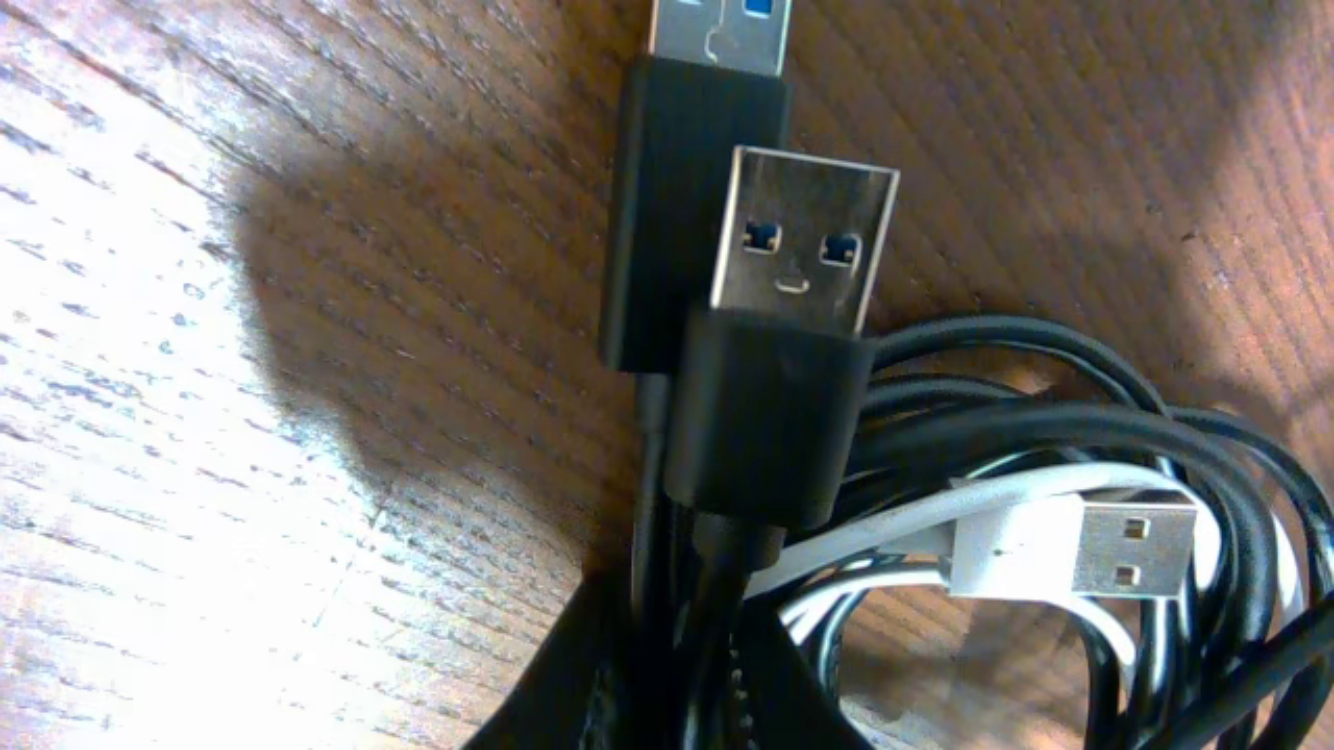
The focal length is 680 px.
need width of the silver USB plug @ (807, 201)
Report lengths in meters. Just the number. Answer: 0.013
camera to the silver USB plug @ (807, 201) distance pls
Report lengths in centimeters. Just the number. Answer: 5.3
